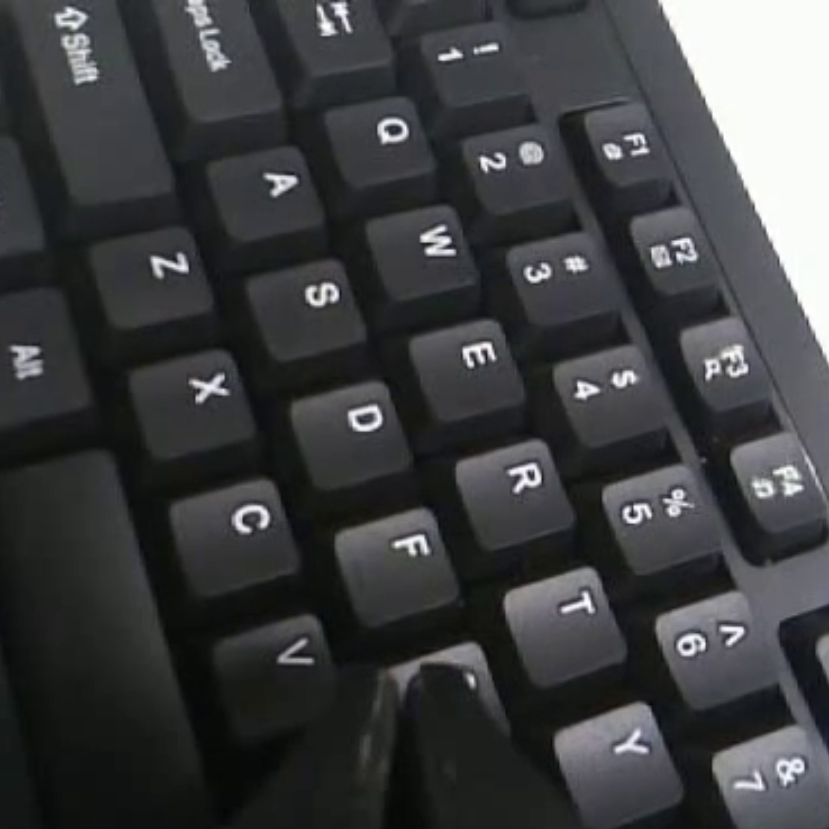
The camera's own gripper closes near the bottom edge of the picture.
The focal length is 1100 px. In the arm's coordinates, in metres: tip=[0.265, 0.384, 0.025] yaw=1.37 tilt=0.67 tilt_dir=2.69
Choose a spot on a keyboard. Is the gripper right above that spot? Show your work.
Keyboard: pixel (246, 347)
Going straight down, the gripper lands at: (365, 806)
Error right in the picture: about -0.016 m
Error up in the picture: about 0.061 m
Picture right, in the arm's axes = (cos(yaw), sin(yaw)) = (cos(1.37), sin(1.37)) = (0.199, 0.980)
Picture up, in the arm's axes = (-sin(yaw), cos(yaw)) = (-0.980, 0.199)
Move = error right * picture right + error up * picture up = -0.016 * (0.199, 0.980) + 0.061 * (-0.980, 0.199) = (-0.063, -0.004) m
New position = tip + move = (0.265, 0.384) + (-0.063, -0.004) = (0.202, 0.380) m
Length of the move = sqrt((-0.063)^2 + (-0.004)^2) = 0.063 m
Lined up (within 0.02 m)? 0.063 >= 0.02, so no
